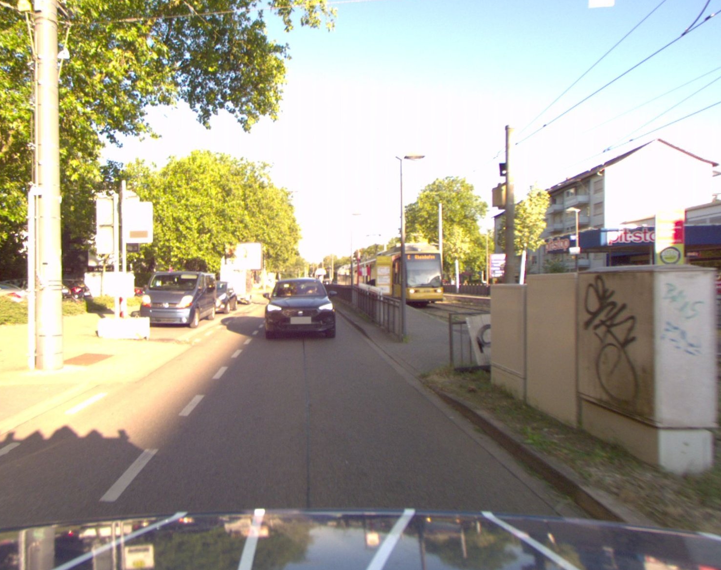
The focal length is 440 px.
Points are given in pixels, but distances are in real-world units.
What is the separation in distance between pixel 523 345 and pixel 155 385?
5.33 meters

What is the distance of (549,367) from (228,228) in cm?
3836

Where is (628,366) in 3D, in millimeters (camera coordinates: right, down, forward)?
(1841, 589, 3710)

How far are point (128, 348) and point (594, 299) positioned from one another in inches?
379

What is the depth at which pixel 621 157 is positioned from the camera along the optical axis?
6505 centimetres

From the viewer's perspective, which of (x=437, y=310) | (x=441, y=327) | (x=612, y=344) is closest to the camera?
(x=612, y=344)

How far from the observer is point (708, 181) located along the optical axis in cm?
6318

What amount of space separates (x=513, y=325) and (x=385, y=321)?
7.32m

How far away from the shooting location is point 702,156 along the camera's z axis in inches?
2477

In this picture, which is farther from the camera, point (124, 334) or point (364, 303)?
point (364, 303)

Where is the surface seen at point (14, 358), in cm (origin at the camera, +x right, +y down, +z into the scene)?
(-701, 149, 766)

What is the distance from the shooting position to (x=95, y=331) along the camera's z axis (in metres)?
12.1

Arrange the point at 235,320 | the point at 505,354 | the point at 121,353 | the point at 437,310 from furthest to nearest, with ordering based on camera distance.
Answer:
the point at 437,310 → the point at 235,320 → the point at 121,353 → the point at 505,354

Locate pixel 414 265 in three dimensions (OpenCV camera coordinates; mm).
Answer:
(2433, -1020, 24206)

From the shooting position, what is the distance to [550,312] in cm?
471

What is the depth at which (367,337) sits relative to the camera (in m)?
12.2

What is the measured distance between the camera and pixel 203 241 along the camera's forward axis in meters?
37.6

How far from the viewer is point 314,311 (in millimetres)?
11431

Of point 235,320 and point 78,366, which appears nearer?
point 78,366

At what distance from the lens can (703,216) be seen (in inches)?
2036

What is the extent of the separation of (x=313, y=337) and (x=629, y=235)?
128 feet

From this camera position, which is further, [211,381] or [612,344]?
[211,381]

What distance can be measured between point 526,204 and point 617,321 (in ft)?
84.1
